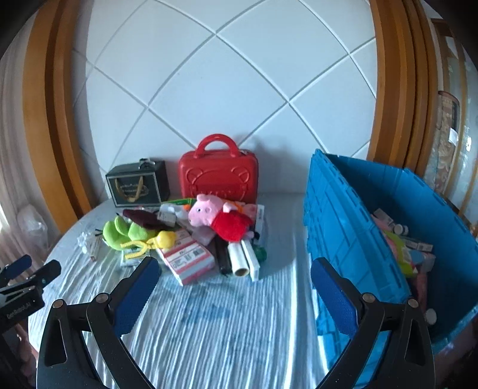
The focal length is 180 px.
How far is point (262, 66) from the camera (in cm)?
57.6
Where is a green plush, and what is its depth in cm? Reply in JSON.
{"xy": [118, 232], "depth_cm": 50.5}
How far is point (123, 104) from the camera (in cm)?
62.3
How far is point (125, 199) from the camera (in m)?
0.75
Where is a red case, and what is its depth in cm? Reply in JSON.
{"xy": [228, 174], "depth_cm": 64.4}
